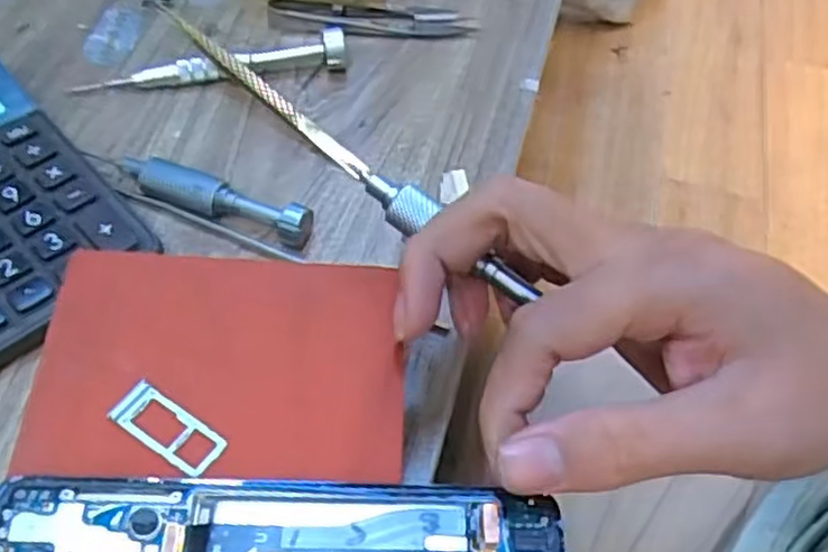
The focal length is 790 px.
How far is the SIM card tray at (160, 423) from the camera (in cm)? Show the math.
Edges: (122, 397), (214, 464)
True span parallel to the image plane ≈ 3.4 cm
Span in the image = sqrt((214 - 122)^2 + (464 - 397)^2) = 114 px
Distance from the camera = focal length * true span / span in the image = 790 * 3.4 / 114 = 23.6 cm
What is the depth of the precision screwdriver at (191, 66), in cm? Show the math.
Edges: (73, 88), (348, 58)
True span parallel to the image plane ≈ 13.1 cm
Span in the image = sqrt((348 - 73)^2 + (88 - 58)^2) = 277 px
Distance from the camera = focal length * true span / span in the image = 790 * 13.1 / 277 = 37.4 cm
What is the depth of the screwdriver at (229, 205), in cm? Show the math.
Edges: (121, 165), (312, 234)
True span parallel to the image plane ≈ 8.4 cm
Span in the image = sqrt((312 - 121)^2 + (234 - 165)^2) = 203 px
Distance from the camera = focal length * true span / span in the image = 790 * 8.4 / 203 = 32.7 cm
